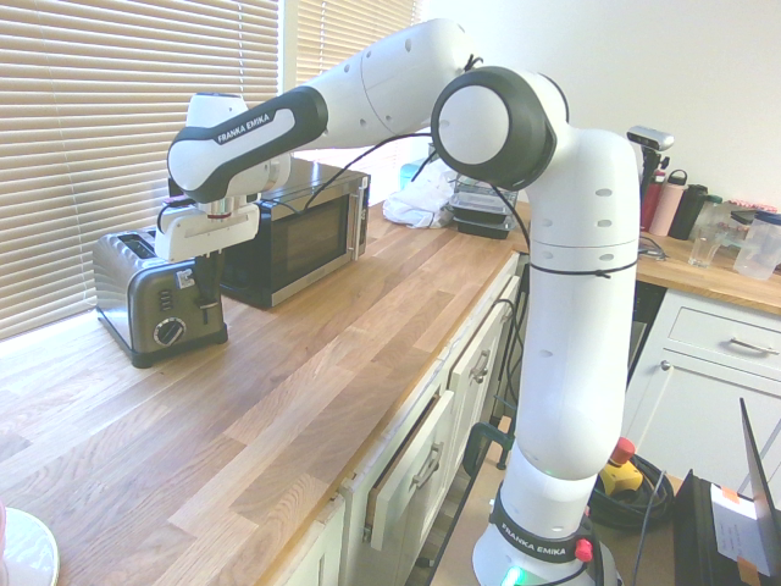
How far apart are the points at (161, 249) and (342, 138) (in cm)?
36.4
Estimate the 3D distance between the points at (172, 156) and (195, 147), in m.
0.041
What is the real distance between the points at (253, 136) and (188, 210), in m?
0.249
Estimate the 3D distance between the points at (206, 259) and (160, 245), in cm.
9.4
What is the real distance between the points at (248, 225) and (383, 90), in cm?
44.6
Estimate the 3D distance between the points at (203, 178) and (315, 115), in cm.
18.2
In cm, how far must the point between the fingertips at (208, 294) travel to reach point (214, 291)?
1.6
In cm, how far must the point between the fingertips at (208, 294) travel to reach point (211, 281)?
3.5
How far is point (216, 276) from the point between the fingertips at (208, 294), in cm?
4.2
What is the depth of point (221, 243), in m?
0.838
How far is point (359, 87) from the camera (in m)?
0.539
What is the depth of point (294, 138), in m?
0.563
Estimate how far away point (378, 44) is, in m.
0.534
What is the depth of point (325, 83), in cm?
55.2
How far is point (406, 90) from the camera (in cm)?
51.8
